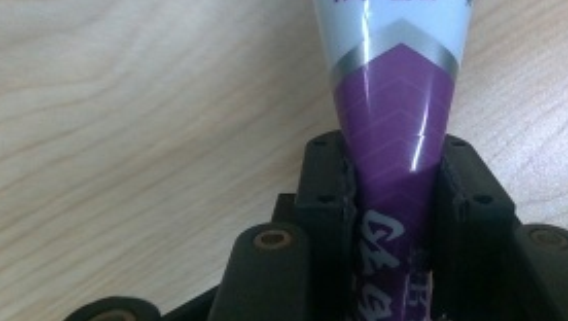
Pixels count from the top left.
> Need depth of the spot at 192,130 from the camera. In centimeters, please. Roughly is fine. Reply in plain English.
The depth of the spot at 192,130 is 14 centimetres.
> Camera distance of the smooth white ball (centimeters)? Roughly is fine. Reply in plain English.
The camera can't see the smooth white ball from here.
